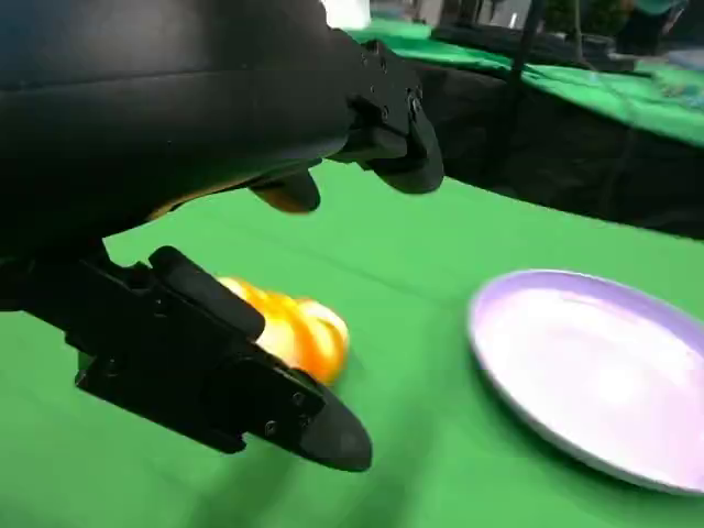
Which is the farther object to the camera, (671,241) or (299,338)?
(671,241)

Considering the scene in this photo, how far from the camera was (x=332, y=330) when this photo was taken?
0.821 feet

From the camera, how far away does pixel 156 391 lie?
0.09m

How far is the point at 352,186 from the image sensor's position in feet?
1.71

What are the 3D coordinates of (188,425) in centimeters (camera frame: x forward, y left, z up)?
(9.2, 3.6, -3.4)

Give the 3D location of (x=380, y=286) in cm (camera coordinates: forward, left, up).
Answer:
(35.8, -1.8, -1.7)

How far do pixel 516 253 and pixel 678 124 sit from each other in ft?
1.88

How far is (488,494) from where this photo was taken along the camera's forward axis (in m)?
0.22

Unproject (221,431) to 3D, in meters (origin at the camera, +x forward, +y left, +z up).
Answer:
(0.096, 0.030, -0.037)

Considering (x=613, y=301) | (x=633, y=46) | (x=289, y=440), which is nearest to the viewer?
(x=289, y=440)

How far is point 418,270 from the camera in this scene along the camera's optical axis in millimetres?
385

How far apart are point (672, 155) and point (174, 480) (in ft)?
3.03

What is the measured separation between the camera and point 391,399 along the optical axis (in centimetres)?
26.3

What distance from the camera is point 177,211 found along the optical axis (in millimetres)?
428

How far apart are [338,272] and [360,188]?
0.18m

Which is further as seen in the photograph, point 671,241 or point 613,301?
point 671,241

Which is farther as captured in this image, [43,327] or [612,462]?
[43,327]

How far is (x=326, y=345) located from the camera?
0.24 m

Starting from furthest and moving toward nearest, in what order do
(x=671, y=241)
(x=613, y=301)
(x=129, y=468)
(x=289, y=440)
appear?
(x=671, y=241) > (x=613, y=301) > (x=129, y=468) > (x=289, y=440)

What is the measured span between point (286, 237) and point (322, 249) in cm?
3.9

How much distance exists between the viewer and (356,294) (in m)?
0.35

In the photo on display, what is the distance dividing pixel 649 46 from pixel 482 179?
1.07 meters
